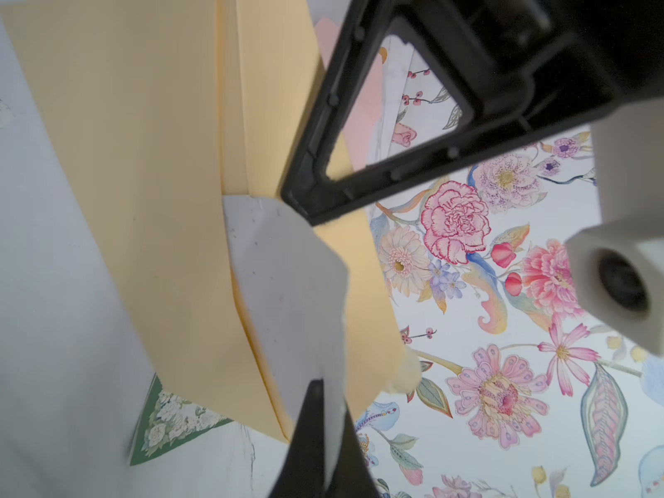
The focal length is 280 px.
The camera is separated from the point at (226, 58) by 3 inches.
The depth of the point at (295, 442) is 3 inches.
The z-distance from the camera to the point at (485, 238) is 22 inches.
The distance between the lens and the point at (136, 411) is 9 inches.
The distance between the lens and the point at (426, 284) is 23 inches.
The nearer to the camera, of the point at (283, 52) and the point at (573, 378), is the point at (283, 52).
